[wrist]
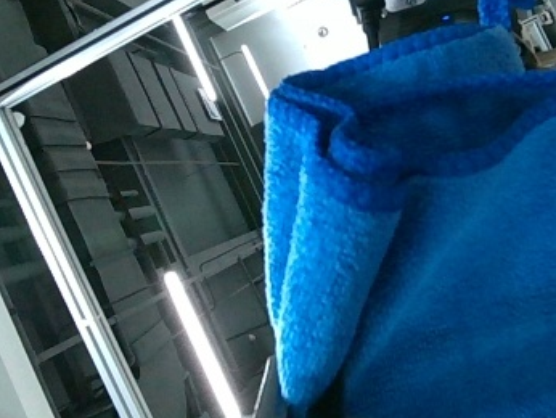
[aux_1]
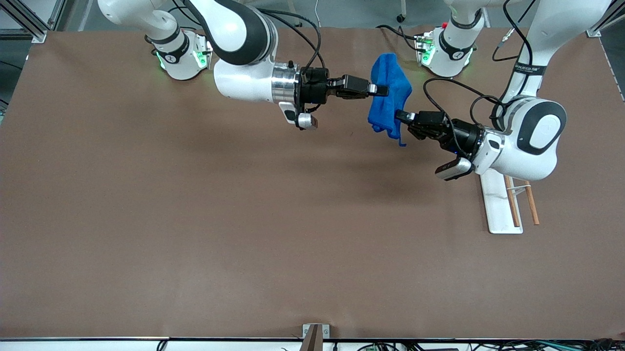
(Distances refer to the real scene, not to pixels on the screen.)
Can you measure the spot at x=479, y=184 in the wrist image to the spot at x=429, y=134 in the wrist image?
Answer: 1.6 centimetres
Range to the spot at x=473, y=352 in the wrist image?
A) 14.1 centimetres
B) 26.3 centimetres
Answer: A
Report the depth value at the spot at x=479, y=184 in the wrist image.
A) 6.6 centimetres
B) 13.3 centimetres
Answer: B
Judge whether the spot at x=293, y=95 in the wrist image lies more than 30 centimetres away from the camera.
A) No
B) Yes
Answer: A
